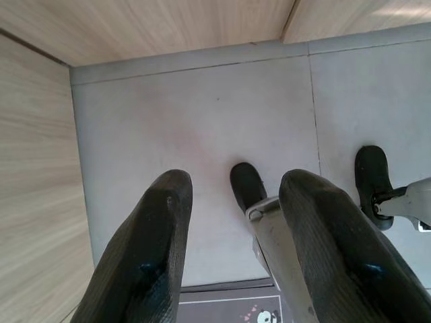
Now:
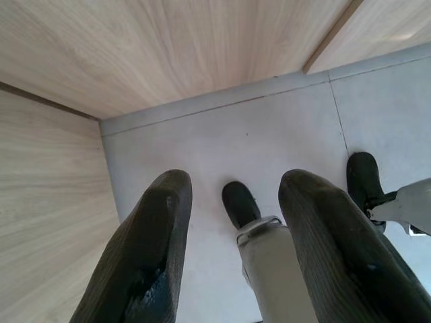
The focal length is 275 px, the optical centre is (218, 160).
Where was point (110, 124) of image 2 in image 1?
[82, 73]
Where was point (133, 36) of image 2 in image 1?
out of view
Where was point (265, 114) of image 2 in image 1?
[238, 81]
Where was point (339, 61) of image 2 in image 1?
[316, 33]
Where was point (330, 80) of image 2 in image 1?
[309, 54]
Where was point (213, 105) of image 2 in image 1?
[186, 65]
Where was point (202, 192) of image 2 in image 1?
[166, 152]
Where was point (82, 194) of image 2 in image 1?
[37, 134]
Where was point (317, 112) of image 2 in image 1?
[291, 85]
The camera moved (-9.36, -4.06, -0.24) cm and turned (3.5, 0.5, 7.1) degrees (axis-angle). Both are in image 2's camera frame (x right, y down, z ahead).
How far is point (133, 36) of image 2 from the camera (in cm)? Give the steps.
Match in image 1: out of view, so can't triangulate
Depth ≈ 33.9 cm
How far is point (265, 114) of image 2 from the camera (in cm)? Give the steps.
Match in image 1: (238, 81)
Lens distortion: small
Corrected for the turn = (238, 81) rotated by (-3.5, -0.5, -7.1) degrees = (227, 97)
Shift in x = 227 - 265 = -38 px
Pixels from centre = 227 - 218 = 9 px
Depth = (focal length · move right - pixels from centre · move ahead) / shift = (275 · (-9.36) - 9 · (-0.24)) / (-38) = (-2574 - (-2.16)) / (-38) = -2571.84 / (-38) = 67.7 cm
